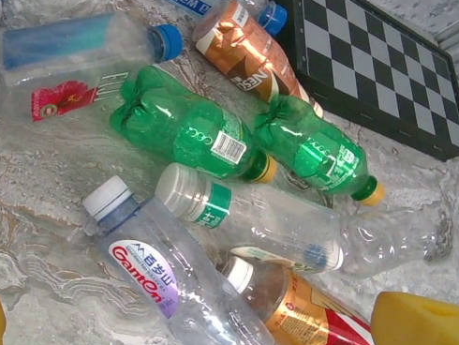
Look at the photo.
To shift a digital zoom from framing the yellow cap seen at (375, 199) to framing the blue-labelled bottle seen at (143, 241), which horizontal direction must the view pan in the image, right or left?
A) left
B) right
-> A
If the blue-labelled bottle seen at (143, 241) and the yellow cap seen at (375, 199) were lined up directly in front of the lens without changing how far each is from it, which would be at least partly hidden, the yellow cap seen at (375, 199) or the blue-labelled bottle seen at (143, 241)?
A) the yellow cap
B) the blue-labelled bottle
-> A
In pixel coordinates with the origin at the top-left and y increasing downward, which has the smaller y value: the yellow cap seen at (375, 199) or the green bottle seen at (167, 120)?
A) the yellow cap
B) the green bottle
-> B
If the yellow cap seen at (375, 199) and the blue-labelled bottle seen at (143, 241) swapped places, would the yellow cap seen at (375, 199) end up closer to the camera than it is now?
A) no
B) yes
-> B
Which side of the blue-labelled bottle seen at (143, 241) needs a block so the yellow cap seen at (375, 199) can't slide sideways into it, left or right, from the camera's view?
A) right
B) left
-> A
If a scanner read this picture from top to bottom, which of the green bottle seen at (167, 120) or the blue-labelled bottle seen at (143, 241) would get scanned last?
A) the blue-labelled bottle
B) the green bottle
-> A
